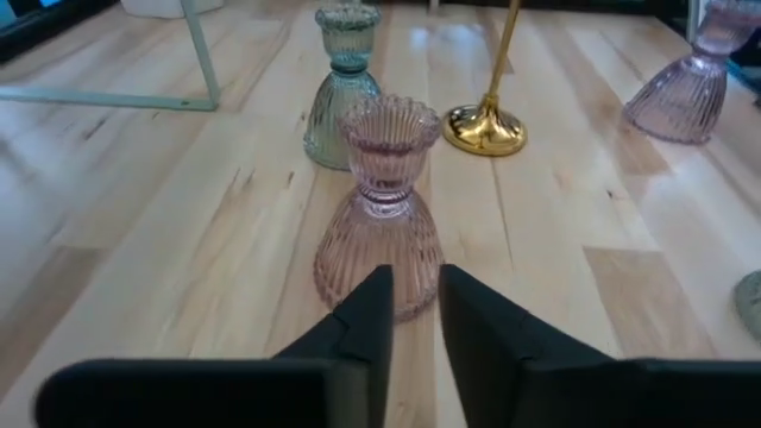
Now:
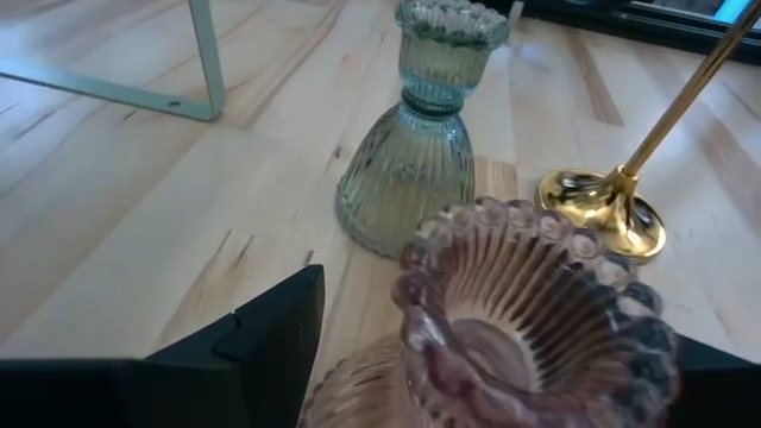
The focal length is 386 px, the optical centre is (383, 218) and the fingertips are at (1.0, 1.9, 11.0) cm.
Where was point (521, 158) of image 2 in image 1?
[432, 104]
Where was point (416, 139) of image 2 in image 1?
[346, 92]
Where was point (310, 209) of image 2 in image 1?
[288, 151]
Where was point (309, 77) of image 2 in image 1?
[276, 72]
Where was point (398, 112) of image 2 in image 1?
[332, 77]
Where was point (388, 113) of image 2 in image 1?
[326, 80]
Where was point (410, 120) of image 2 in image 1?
[340, 81]
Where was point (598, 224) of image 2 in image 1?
[484, 132]
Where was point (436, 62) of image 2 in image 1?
[345, 42]
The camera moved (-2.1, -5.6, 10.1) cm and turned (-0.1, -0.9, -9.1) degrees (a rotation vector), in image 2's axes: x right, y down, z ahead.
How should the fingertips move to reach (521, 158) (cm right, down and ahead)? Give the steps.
Same point in image 1: (432, 104)
Lens distortion: small
Corrected for the turn = (432, 104) rotated by (0.1, 0.9, 9.1) degrees = (456, 113)
Parallax in x = 456 − 521 = -65 px
Pixels from centre = 456 − 383 = 73 px
Depth = (focal length × move right − pixels from centre × move ahead) / parallax = (386 × (-2.1) − 73 × 10.1) / (-65) = (-810.6 − 737.3) / (-65) = -1547.9 / (-65) = 23.8 cm
Right of the camera = (x − centre x) × depth / focal length = (521 − 383) × 23.8 / 386 = 8.5 cm
Down from the camera = (y − centre y) × depth / focal length = (158 − 218) × 23.8 / 386 = -3.7 cm
From the fingertips = (right, down, depth) − fingertips = (8.5, -3.7, 23.8) − (1.0, 1.9, 11.0) = (7.5, -5.6, 12.8) cm
Between the fingers? no
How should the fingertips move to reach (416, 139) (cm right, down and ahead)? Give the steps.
Same point in image 1: (346, 92)
Lens distortion: small
Corrected for the turn = (346, 92) rotated by (0.1, 0.9, 9.1) degrees = (372, 88)
Parallax in y = 88 − 139 = -51 px
Pixels from centre = 88 − 218 = -130 px
Depth = (focal length × move down − pixels from centre × move ahead) / parallax = (386 × (-5.6) − (-130) × 10.1) / (-51) = (-2161.6 − (-1313)) / (-51) = -848.6 / (-51) = 16.6 cm
Right of the camera = (x − centre x) × depth / focal length = (416 − 383) × 16.6 / 386 = 1.4 cm
Down from the camera = (y − centre y) × depth / focal length = (139 − 218) × 16.6 / 386 = -3.4 cm
From the fingertips = (right, down, depth) − fingertips = (1.4, -3.4, 16.6) − (1.0, 1.9, 11.0) = (0.4, -5.3, 5.6) cm
Between the fingers? no
